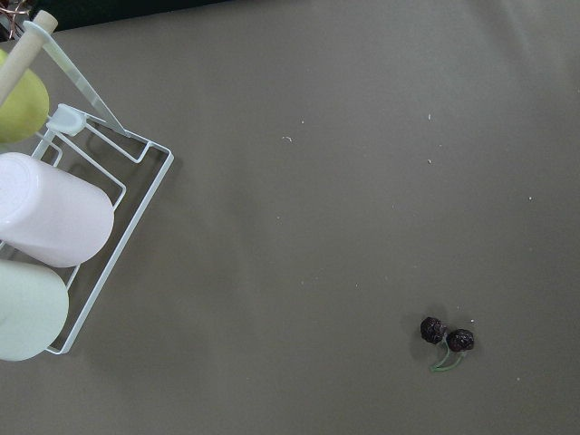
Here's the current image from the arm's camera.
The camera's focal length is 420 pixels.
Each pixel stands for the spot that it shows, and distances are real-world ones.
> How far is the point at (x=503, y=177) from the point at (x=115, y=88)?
451 millimeters.
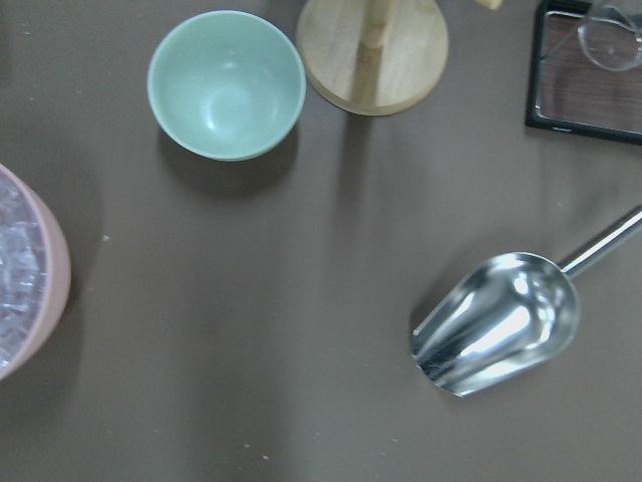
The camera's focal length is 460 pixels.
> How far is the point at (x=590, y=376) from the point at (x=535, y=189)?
181 millimeters.
